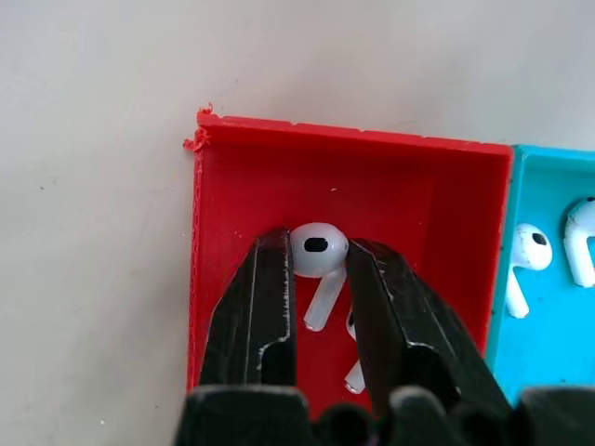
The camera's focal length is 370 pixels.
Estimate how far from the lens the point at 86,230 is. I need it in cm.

10 cm.

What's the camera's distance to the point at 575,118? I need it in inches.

5 in.

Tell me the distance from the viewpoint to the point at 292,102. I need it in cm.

11 cm.

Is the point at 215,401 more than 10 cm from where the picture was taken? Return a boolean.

False

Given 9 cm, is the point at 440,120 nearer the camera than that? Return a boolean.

False

